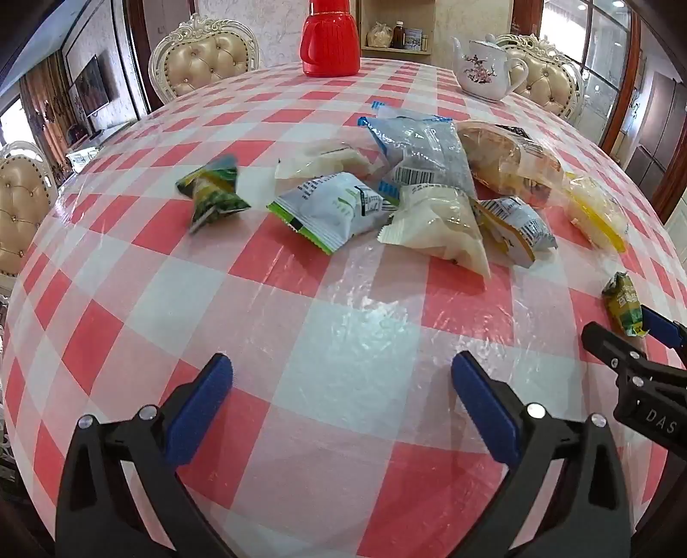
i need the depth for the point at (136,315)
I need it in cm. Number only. 12.9
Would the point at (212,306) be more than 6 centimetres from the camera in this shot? yes
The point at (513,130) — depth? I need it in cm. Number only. 22.3
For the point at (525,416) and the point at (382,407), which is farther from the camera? point at (382,407)
